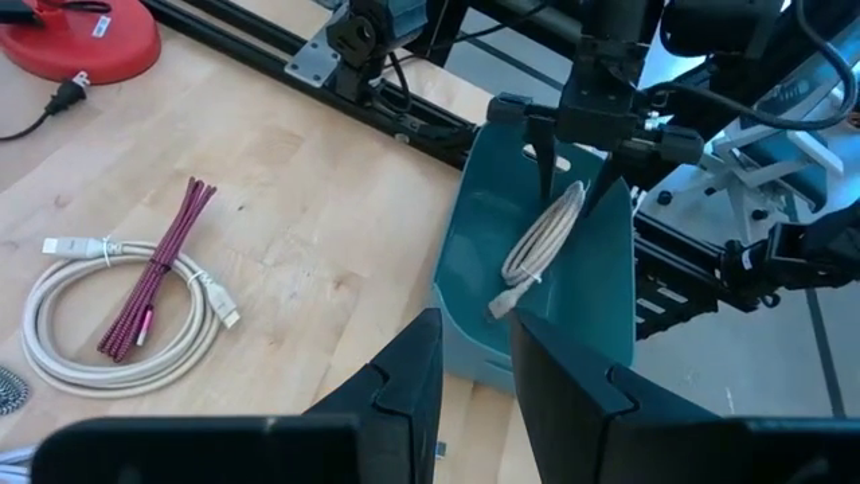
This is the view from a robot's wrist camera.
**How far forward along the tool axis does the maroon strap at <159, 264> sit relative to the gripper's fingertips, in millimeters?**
About 250 mm

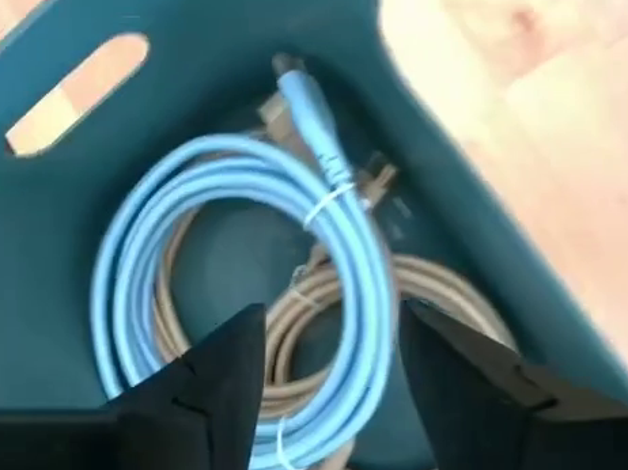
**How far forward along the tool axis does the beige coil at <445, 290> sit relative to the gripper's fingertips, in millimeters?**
About 74 mm

